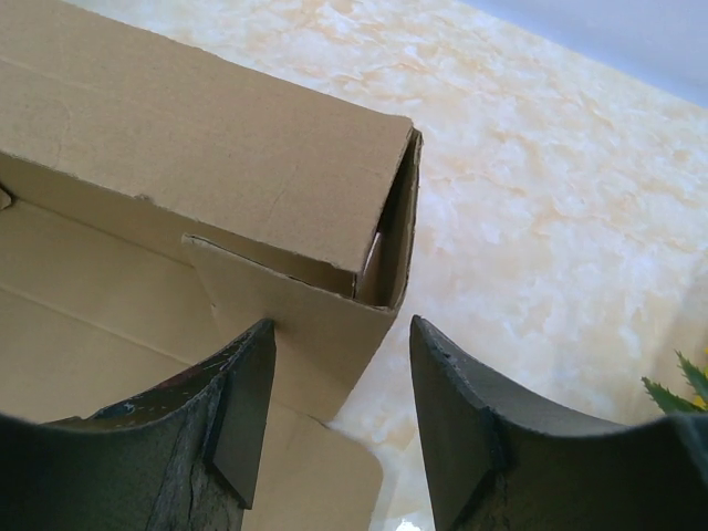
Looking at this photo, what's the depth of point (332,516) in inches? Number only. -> 9.7
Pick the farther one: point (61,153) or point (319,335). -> point (319,335)
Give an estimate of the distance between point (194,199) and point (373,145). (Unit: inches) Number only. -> 2.1
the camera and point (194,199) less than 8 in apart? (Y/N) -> Y.
